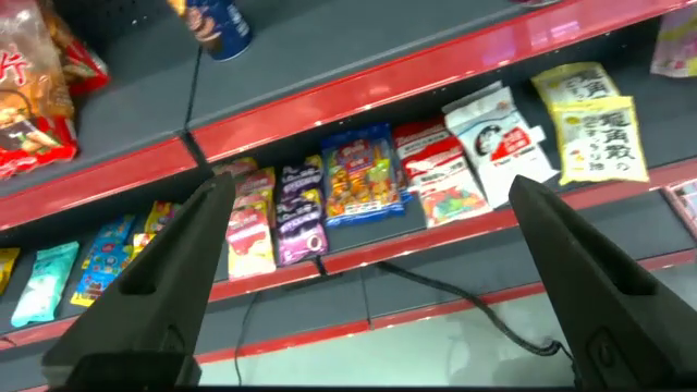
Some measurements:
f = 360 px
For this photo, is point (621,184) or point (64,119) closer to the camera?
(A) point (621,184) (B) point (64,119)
(B) point (64,119)
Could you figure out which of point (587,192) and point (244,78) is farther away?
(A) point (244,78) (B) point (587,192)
(B) point (587,192)
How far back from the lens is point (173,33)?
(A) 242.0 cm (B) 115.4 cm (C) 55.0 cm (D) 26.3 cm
(C) 55.0 cm
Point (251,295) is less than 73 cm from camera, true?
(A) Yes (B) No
(B) No
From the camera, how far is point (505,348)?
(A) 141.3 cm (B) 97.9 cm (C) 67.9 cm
(B) 97.9 cm
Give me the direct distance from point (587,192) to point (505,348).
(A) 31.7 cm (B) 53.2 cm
(B) 53.2 cm
